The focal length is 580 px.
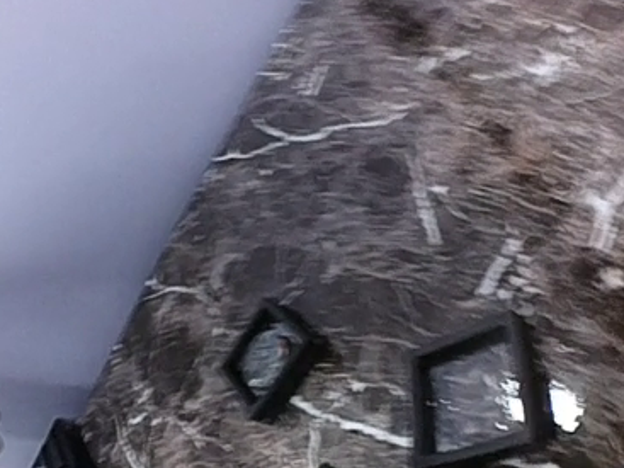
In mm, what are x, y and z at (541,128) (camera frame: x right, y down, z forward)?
(144, -67, 343)

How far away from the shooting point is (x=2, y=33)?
1.842 ft

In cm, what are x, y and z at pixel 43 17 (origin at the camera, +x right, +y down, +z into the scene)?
(-29.5, -25.5, 58.5)

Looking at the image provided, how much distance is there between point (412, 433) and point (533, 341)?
7.9 centimetres

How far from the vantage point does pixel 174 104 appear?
0.68 metres

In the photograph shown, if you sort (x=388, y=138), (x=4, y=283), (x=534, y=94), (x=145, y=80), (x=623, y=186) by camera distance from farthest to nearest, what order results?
(x=145, y=80) → (x=4, y=283) → (x=388, y=138) → (x=534, y=94) → (x=623, y=186)

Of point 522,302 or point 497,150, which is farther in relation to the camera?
point 497,150

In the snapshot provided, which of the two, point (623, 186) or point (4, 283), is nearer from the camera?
point (623, 186)

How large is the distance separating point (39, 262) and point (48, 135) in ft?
0.48

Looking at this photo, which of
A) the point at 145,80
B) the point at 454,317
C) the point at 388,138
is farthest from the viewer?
the point at 145,80

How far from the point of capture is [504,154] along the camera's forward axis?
14.06 inches

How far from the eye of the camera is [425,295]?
352 millimetres

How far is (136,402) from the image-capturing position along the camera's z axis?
543mm

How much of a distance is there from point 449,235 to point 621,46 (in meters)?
0.17

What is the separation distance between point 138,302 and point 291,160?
0.25 metres

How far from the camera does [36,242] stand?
607 mm

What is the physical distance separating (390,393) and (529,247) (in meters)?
0.12

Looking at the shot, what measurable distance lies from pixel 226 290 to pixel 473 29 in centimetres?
30.7

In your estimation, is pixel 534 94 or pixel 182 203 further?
pixel 182 203

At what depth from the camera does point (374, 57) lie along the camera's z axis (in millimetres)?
514

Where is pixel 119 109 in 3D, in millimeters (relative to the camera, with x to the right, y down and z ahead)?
(-220, -148, 644)

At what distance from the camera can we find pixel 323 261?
43.7 centimetres

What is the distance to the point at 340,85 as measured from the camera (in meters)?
0.54
